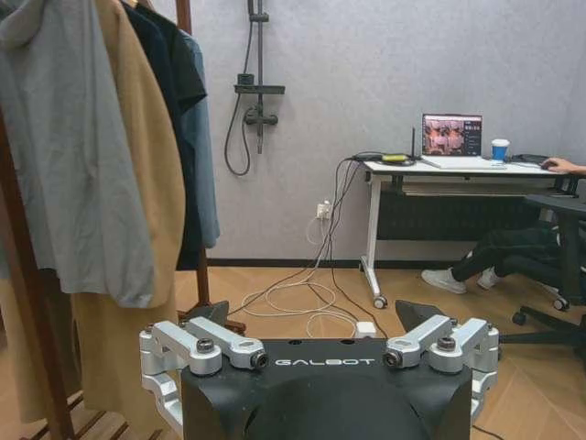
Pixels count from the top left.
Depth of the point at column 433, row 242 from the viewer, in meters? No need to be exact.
2.12 meters
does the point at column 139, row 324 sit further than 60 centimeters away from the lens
Yes
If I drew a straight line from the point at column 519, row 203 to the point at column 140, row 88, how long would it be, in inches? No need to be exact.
80 inches
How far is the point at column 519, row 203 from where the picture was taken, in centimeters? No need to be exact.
186 centimeters
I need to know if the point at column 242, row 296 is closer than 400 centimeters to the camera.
Yes
